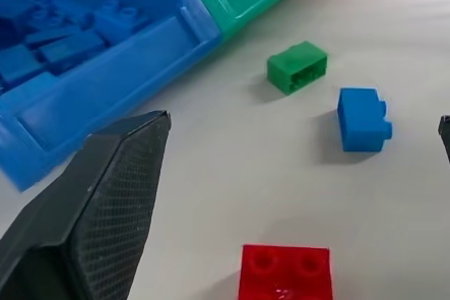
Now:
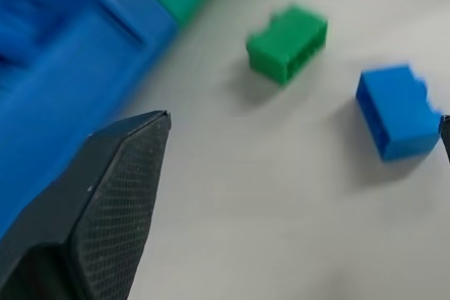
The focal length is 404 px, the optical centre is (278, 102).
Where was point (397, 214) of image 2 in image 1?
[344, 183]
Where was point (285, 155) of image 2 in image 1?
[277, 136]
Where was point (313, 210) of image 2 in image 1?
[287, 171]
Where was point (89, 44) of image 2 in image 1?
[165, 34]
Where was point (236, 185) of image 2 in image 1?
[238, 148]
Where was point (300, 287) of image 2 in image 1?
[265, 212]
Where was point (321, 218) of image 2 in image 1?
[291, 177]
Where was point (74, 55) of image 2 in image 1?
[155, 38]
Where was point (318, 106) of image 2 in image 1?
[308, 111]
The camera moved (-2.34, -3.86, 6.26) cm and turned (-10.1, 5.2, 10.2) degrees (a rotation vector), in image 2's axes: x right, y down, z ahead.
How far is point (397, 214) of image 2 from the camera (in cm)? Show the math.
Match in image 1: (344, 183)
Lens distortion: small
Corrected for the turn = (344, 183) rotated by (10.1, -5.2, -10.2) degrees = (313, 101)
Disparity in y = 101 - 214 = -113 px
Pixels from centre = 101 - 102 = -1 px
Depth = (focal length * move down - pixels from centre * move ahead) / disparity = (404 * (-3.86) - (-1) * 6.26) / (-113) = (-1559.44 - (-6.26)) / (-113) = -1553.18 / (-113) = 13.7 cm
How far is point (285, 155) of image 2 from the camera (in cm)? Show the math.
Match in image 1: (277, 136)
Lens distortion: small
Corrected for the turn = (277, 136) rotated by (10.1, -5.2, -10.2) degrees = (240, 68)
Disparity in y = 68 - 155 = -87 px
Pixels from centre = 68 - 102 = -34 px
Depth = (focal length * move down - pixels from centre * move ahead) / disparity = (404 * (-3.86) - (-34) * 6.26) / (-87) = (-1559.44 - (-212.84)) / (-87) = -1346.6 / (-87) = 15.5 cm
